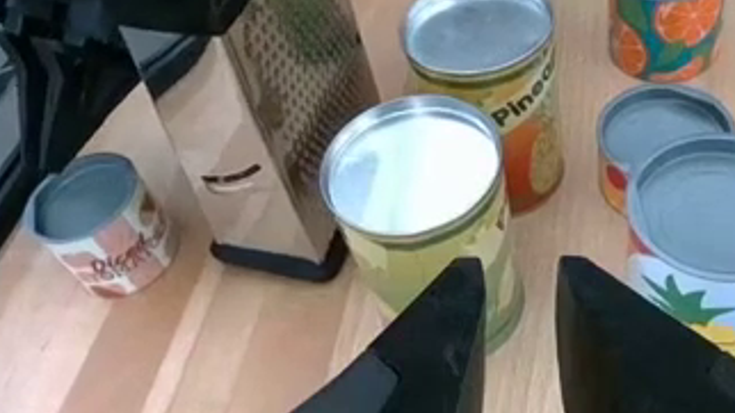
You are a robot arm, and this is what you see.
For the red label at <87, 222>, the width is 3.2 inches.
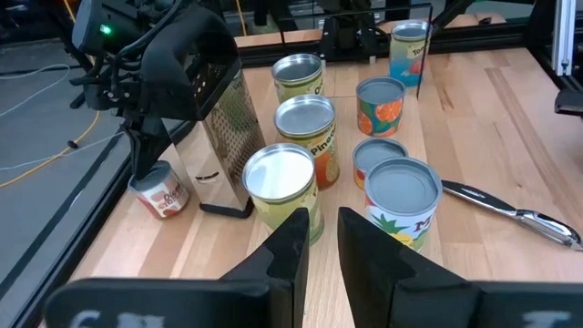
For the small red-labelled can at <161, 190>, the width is 2.2 inches.
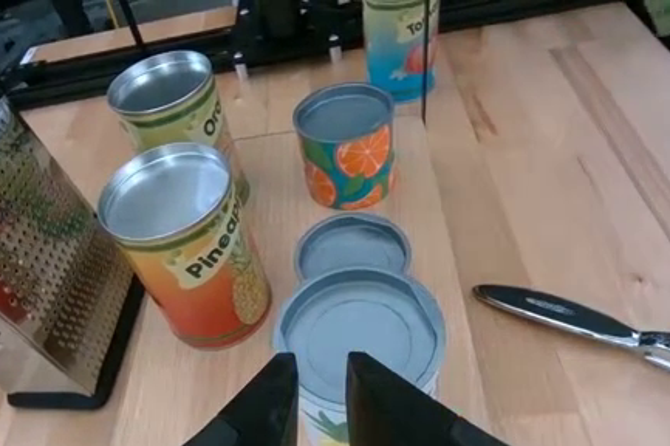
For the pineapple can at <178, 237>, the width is 2.4 inches.
